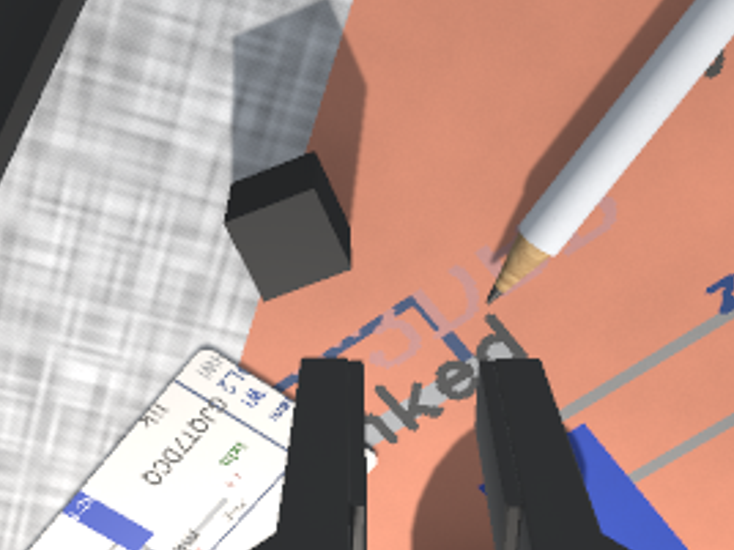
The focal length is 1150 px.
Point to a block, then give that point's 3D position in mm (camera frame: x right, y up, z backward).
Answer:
(288, 225), at (-16, 10, -238)

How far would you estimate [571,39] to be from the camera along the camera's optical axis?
0.242 m

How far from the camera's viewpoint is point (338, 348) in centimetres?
27.7

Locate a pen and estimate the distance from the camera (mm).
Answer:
(642, 108), 239 mm

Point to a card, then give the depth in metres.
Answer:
[173,491], 0.294 metres

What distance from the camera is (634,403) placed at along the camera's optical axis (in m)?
0.287

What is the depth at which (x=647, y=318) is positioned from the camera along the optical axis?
0.275 meters
